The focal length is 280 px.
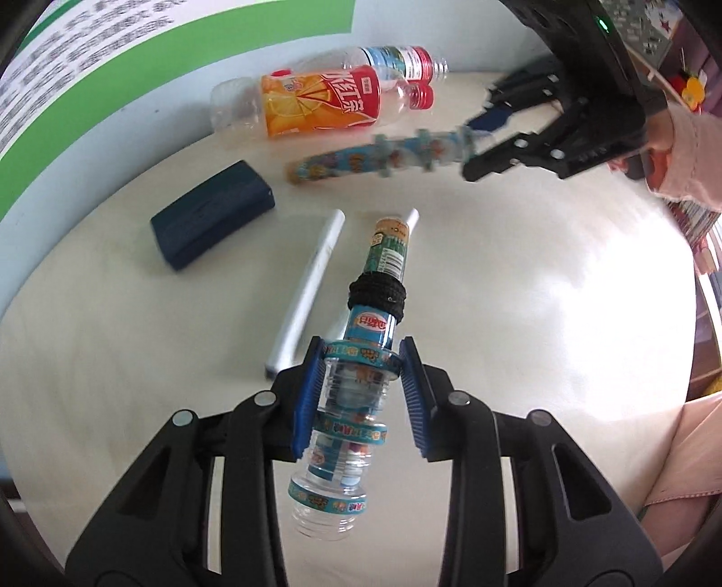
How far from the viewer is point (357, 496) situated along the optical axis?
0.310ft

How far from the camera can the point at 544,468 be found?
51mm

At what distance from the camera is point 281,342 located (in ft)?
0.548

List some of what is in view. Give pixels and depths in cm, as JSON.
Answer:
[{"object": "pale round table", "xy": [519, 316], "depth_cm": 21.0}]

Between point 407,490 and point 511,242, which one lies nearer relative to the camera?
point 407,490

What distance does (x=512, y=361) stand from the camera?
7.61 inches

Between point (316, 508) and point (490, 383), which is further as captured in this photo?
point (490, 383)

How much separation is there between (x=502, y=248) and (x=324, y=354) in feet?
0.666

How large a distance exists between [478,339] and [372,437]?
0.419 feet

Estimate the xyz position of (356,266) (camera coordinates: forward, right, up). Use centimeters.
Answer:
(20.2, -0.4, 2.1)

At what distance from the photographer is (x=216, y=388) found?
0.489 feet

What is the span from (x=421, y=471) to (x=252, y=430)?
135 mm

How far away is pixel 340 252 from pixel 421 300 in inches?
2.74

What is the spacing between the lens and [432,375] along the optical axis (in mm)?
95

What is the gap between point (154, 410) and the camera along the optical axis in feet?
0.437

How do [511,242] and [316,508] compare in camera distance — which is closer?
[316,508]

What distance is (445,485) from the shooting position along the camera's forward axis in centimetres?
14.9

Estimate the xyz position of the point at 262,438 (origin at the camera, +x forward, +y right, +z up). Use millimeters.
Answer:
(64, -27, -39)
